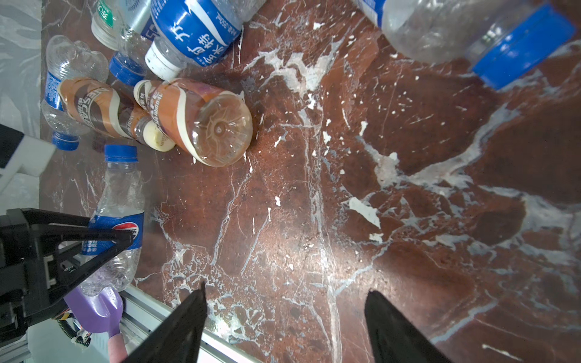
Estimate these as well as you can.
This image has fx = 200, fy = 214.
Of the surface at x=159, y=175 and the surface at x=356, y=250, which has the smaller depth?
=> the surface at x=356, y=250
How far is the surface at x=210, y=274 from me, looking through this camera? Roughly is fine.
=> 0.23 m
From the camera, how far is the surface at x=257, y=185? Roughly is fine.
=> 0.20 m
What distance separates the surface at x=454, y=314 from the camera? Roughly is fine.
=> 0.13 m
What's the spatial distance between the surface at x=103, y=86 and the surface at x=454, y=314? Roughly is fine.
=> 0.40 m
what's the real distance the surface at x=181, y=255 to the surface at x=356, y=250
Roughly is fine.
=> 0.20 m
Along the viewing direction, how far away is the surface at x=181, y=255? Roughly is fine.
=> 0.25 m
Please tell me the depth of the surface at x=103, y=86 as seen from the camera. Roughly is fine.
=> 0.25 m
